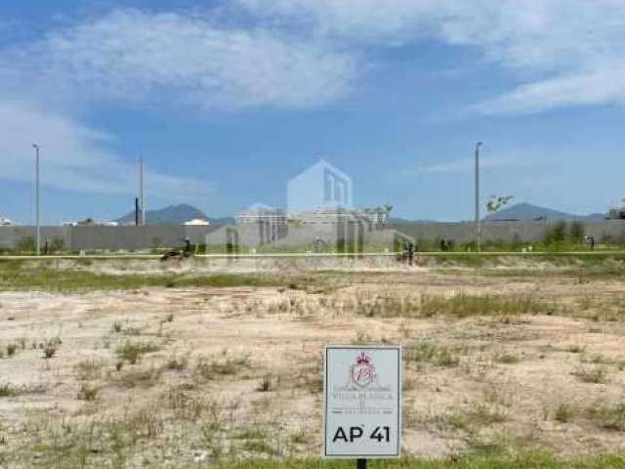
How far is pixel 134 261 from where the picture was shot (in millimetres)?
45156

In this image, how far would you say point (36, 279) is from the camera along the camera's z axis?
113ft

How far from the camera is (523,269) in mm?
45062

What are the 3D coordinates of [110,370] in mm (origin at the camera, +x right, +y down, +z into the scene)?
(-3144, 2124, 11422)

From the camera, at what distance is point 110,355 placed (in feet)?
42.4

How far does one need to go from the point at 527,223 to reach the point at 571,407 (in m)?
59.5

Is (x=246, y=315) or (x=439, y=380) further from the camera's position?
(x=246, y=315)

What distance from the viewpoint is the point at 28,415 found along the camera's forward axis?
8.61 m

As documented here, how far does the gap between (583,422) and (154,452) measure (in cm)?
481

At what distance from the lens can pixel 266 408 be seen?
29.6 feet

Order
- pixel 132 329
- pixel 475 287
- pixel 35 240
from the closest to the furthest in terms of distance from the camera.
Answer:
pixel 132 329, pixel 475 287, pixel 35 240

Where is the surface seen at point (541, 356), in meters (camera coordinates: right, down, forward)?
(3.96, 2.10, 12.67)

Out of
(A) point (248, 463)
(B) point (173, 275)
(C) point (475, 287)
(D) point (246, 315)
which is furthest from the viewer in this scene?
(B) point (173, 275)

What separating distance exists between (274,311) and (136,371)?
29.9ft

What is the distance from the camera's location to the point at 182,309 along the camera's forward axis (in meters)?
21.3

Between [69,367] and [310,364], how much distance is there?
12.6ft

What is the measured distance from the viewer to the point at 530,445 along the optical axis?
24.3 feet

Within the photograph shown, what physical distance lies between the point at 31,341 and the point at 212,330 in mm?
3786

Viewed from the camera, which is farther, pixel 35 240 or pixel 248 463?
pixel 35 240

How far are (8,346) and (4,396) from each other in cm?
439

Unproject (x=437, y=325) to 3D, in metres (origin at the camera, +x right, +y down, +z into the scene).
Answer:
(2.94, 2.14, 17.16)

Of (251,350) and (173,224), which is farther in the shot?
(173,224)

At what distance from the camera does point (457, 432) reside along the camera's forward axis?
7910 mm
